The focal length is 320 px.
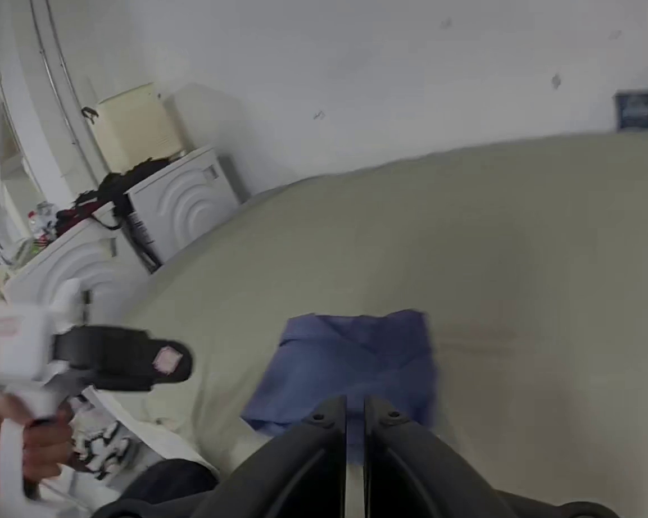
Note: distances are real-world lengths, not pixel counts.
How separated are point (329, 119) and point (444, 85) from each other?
521mm

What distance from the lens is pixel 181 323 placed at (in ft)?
2.312

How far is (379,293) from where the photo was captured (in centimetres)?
50.8

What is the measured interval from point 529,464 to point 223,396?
41.2cm

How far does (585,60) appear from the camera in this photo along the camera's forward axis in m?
0.703

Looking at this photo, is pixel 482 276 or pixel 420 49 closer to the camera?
pixel 482 276

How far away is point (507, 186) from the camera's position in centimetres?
64.7

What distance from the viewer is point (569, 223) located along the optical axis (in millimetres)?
441

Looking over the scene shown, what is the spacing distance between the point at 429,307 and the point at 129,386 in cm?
37.9

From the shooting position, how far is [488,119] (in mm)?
1011

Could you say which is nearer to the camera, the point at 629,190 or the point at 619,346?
the point at 619,346

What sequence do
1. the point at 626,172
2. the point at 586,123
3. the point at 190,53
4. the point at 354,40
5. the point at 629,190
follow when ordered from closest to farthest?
the point at 629,190 → the point at 626,172 → the point at 586,123 → the point at 354,40 → the point at 190,53

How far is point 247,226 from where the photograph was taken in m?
1.149

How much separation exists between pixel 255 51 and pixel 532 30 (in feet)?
3.812

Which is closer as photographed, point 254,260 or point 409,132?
point 254,260

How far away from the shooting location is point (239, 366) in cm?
49.2

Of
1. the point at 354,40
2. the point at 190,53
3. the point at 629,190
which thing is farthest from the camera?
the point at 190,53

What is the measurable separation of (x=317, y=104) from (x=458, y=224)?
99.5 centimetres

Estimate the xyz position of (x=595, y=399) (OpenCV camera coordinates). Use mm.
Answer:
(263, 139, 215)

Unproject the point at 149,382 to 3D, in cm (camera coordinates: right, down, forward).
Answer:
(-15.1, 10.3, 23.4)

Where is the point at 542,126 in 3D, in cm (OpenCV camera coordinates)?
(78.8, -49.5, 91.8)

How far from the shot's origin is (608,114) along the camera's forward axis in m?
0.752

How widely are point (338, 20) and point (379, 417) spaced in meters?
1.378
